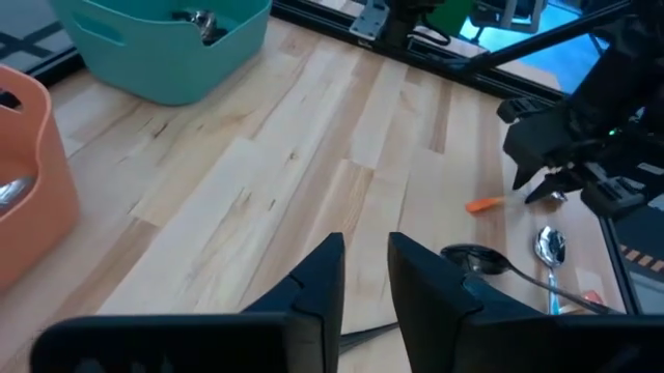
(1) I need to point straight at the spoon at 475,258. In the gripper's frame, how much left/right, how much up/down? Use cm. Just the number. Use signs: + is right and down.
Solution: +14.0, +13.8
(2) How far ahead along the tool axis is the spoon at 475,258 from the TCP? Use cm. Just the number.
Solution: 21.9
